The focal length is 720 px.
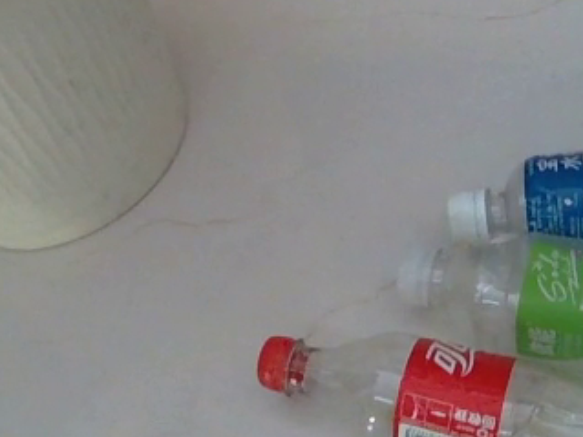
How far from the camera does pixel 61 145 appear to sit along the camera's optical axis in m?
0.462

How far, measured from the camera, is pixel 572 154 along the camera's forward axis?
413 mm

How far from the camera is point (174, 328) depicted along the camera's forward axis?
0.470 meters

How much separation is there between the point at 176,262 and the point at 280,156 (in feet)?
0.366

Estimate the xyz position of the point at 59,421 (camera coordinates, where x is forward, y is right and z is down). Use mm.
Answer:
(447, -149, 131)

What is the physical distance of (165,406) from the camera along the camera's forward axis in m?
0.437

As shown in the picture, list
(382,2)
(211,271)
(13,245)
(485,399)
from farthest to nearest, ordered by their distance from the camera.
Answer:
(382,2) → (13,245) → (211,271) → (485,399)

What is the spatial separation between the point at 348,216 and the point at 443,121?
9.9cm

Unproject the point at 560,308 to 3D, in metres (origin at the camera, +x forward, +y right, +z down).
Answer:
(0.358, 0.125, 0.042)

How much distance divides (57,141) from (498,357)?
0.294 m

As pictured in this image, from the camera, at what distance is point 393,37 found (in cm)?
58.2

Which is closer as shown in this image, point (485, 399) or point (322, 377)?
point (485, 399)

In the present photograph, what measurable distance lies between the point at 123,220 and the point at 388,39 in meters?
0.253

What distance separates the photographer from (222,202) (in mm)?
526

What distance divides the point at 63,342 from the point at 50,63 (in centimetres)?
19.4

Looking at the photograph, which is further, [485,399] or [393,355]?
[393,355]

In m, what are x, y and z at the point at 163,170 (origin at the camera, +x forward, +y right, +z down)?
(0.555, -0.101, -0.037)

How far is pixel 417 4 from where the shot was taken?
0.599 meters

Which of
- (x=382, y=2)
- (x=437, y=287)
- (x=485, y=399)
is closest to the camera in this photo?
(x=485, y=399)

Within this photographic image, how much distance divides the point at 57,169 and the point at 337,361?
0.760 ft

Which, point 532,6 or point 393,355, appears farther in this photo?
point 532,6

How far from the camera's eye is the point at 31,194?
48.6cm

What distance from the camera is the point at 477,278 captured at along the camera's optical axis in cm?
39.4
